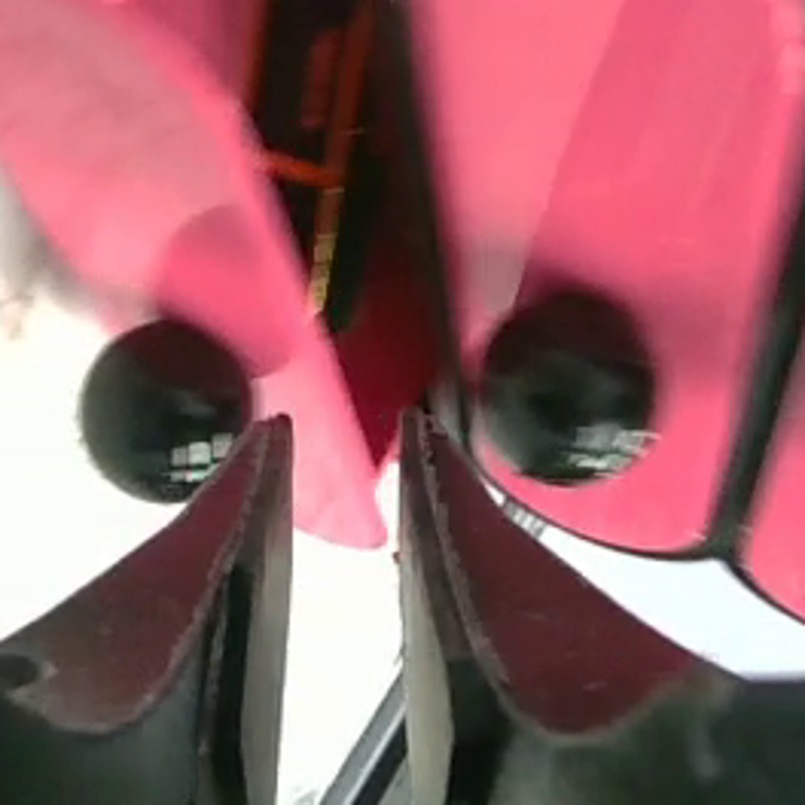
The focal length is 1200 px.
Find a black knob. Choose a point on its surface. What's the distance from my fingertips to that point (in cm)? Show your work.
Where the fingertips would meet: pixel (342, 438), depth ≈ 14.9 cm
Black knob: pixel (166, 397), depth ≈ 18.9 cm
Forward = object depth - fingertip depth = 18.9 - 14.9 = 4.0 cm
Right of the fingertips ≈ -2.8 cm
Down from the fingertips ≈ -0.1 cm
Straight-line distance = sqrt(forward^2 + right^2 + down^2) = sqrt(4.0^2 + (-2.8)^2 + (-0.1)^2) = 4.9 cm
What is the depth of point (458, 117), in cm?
16.8
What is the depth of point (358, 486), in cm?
22.9
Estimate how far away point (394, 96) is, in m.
0.171
